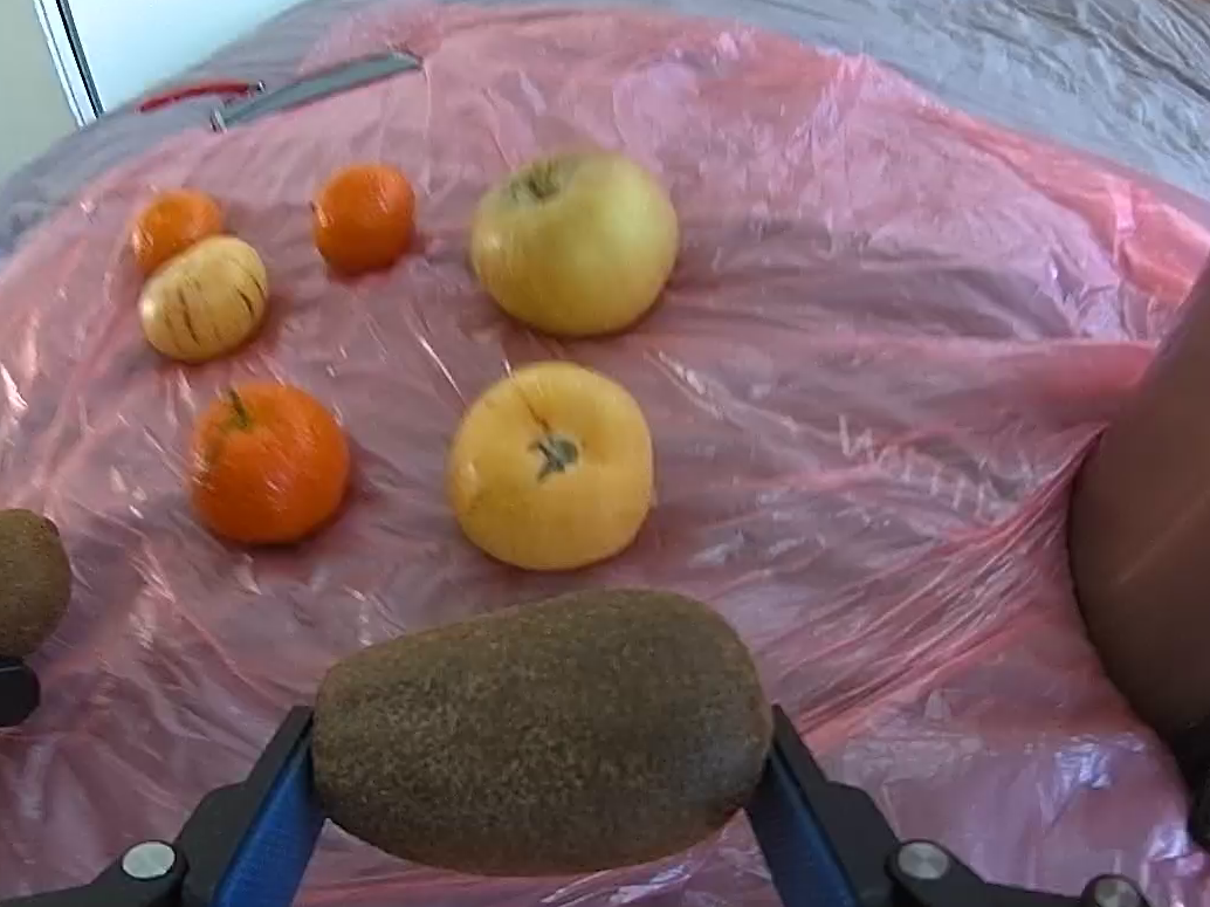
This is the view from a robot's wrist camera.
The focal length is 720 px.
Query: the yellowish round fruit near (552,457) how wide
A: 5.0 centimeters
B: 2.3 centimeters
Result: A: 5.0 centimeters
Query: depth of the pink plastic sheet near (878,366)
A: 20.2 centimeters
B: 11.0 centimeters
C: 36.9 centimeters
Result: A: 20.2 centimeters
Query: please estimate depth for the yellowish round fruit near (552,457)
A: 8.1 centimeters
B: 34.3 centimeters
C: 70.4 centimeters
D: 16.7 centimeters
Result: D: 16.7 centimeters
